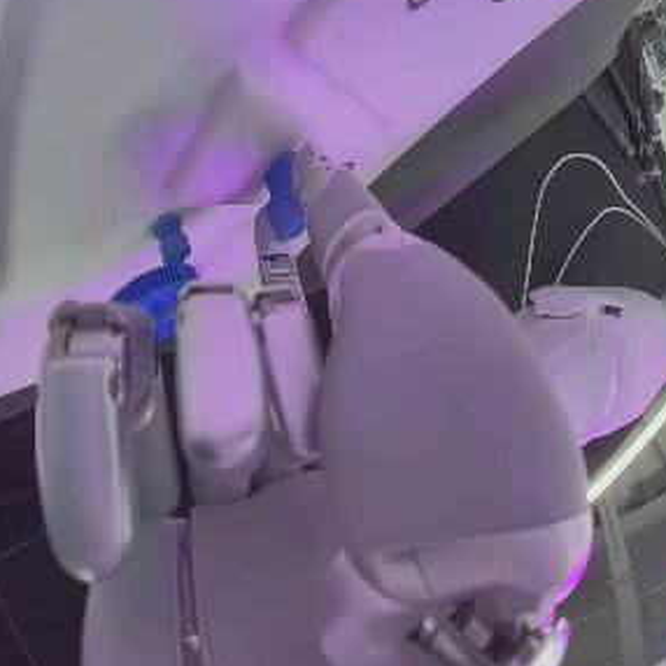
Input: Which is closest to the camera between the spot at pixel (578, 17) and the spot at pixel (136, 98)? Use a full sentence.
Output: From the camera's viewpoint, the closer of the spot at pixel (578, 17) and the spot at pixel (136, 98) is the spot at pixel (136, 98).
Input: closer to camera: the spot at pixel (254, 36) or the spot at pixel (206, 196)? Use a full sentence.
Output: Measured from the camera, the closer of the spot at pixel (254, 36) and the spot at pixel (206, 196) is the spot at pixel (254, 36).
Input: What's the camera depth reading for the spot at pixel (227, 210)? Use a full sentence.
Output: The spot at pixel (227, 210) sits 152 mm from the camera.
Input: I want to know how far the spot at pixel (541, 52) is from the camera. Use a full sentence.
Output: Relative to the camera, the spot at pixel (541, 52) sits at a depth of 169 mm.
Input: What distance separates the spot at pixel (119, 254) from the camera? Use a full sentence.
Output: The z-distance from the camera to the spot at pixel (119, 254) is 122 mm.
